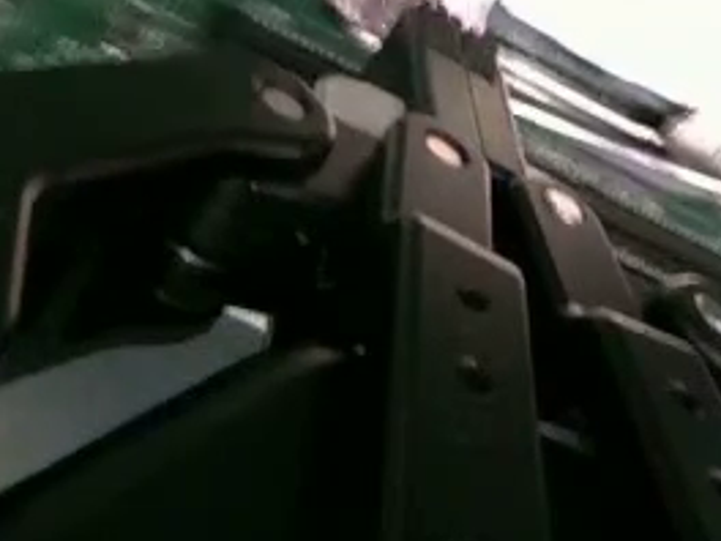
**Question:** Range to the point at column 626, row 181?
**Answer:** 0.190 m

**Question:** Range to the point at column 446, row 25?
**Answer:** 0.153 m

**Question:** Range to the point at column 711, row 99?
**Answer:** 0.176 m

**Question:** Range to the point at column 711, row 75?
**Answer:** 0.173 m

**Question:** Range to the point at column 531, row 6?
**Answer:** 0.164 m

**Question:** Range to the point at column 203, row 484?
**Answer:** 0.076 m

